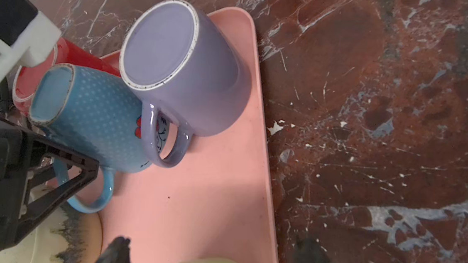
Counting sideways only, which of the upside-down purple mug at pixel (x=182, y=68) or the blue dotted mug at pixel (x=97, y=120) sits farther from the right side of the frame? the blue dotted mug
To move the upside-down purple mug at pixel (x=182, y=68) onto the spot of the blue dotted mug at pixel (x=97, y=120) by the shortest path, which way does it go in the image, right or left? left
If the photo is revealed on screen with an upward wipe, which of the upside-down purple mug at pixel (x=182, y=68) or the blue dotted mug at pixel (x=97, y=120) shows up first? the blue dotted mug
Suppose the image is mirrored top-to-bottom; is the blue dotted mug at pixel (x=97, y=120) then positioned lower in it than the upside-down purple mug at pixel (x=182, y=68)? no
